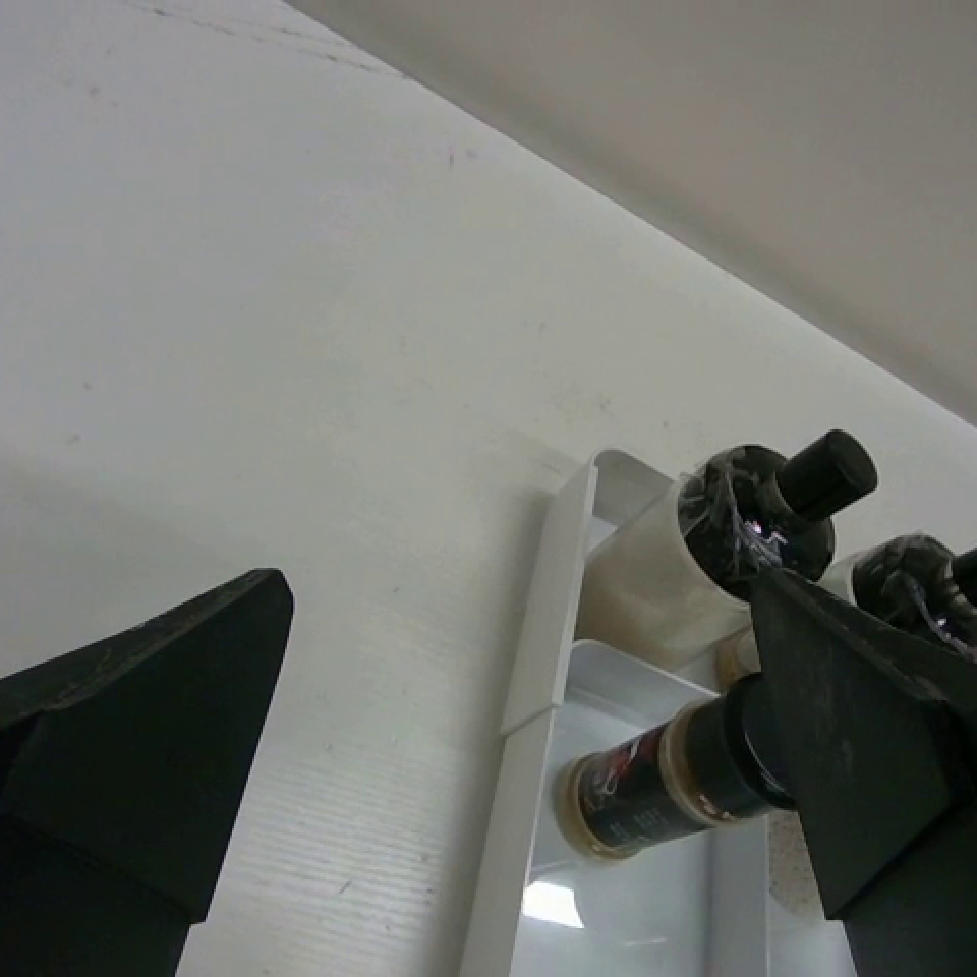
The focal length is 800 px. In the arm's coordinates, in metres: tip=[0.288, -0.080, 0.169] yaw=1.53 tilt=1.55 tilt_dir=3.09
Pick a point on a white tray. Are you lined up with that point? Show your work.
White tray: pixel (686, 910)
Spot straight below the gripper: (279, 811)
Gap right in the image: about 0.161 m
Gap up in the image: about -0.014 m
Image right, in the arm's axes = (cos(yaw), sin(yaw)) = (cos(1.53), sin(1.53)) = (0.041, 0.999)
Image up, in the arm's axes = (-sin(yaw), cos(yaw)) = (-0.999, 0.041)
Move = gap right * image right + gap up * image up = 0.161 * (0.041, 0.999) + (-0.014) * (-0.999, 0.041) = (0.021, 0.160) m
Goal = tip + move = (0.288, -0.080) + (0.021, 0.160) = (0.309, 0.080) m
Distance to move = sqrt(0.021^2 + 0.160^2) = 0.161 m
Lined up (within 0.02 m)? 0.161 >= 0.02, so no
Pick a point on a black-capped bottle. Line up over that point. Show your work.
Black-capped bottle: pixel (668, 581)
Spot straight below the gripper: (279, 811)
Gap right in the image: about 0.106 m
Gap up in the image: about 0.079 m
Image right, in the arm's axes = (cos(yaw), sin(yaw)) = (cos(1.53), sin(1.53)) = (0.041, 0.999)
Image up, in the arm's axes = (-sin(yaw), cos(yaw)) = (-0.999, 0.041)
Move = gap right * image right + gap up * image up = 0.106 * (0.041, 0.999) + 0.079 * (-0.999, 0.041) = (-0.075, 0.109) m
Goal = tip + move = (0.288, -0.080) + (-0.075, 0.109) = (0.213, 0.029) m
Distance to move = sqrt((-0.075)^2 + 0.109^2) = 0.132 m
Lined up already (within 0.02 m)? 0.132 >= 0.02, so no
